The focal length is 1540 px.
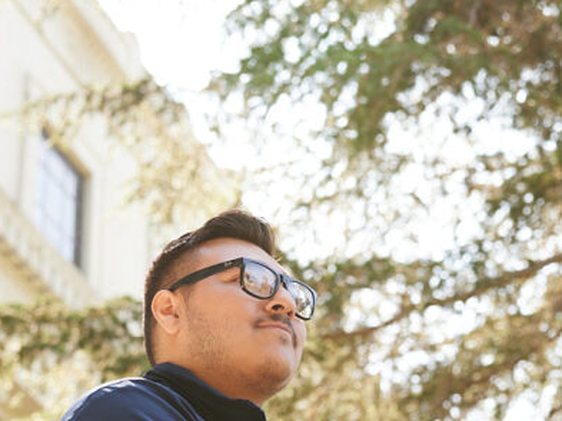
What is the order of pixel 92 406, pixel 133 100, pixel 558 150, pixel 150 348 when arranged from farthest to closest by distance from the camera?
pixel 133 100 > pixel 558 150 > pixel 150 348 > pixel 92 406

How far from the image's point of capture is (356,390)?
29.6 feet

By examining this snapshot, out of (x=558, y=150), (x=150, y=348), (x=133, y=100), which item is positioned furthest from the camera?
(x=133, y=100)

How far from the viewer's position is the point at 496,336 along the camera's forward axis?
910 cm

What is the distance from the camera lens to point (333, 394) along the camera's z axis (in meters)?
9.04

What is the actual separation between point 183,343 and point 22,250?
15.1 meters

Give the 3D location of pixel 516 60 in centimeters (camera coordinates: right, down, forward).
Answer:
(135, -86, 878)

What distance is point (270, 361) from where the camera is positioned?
3131 millimetres

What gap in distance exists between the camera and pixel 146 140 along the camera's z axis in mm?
11748

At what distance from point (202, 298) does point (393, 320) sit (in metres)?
5.81

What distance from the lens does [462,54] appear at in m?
8.48

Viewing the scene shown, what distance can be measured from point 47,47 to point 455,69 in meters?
13.0

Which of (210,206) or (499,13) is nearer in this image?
(499,13)

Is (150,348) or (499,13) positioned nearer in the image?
(150,348)

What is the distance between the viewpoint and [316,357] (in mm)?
8849

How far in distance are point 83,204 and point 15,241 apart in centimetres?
325

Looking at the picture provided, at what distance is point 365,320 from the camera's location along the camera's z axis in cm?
907

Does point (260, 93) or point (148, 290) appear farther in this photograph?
point (260, 93)

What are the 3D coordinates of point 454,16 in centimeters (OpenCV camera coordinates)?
(95, -107, 848)

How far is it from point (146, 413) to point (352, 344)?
20.6 feet

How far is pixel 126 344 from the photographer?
926 centimetres

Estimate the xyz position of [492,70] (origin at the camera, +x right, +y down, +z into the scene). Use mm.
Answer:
(1168, -773, 8478)

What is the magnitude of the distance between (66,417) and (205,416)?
13.0 inches
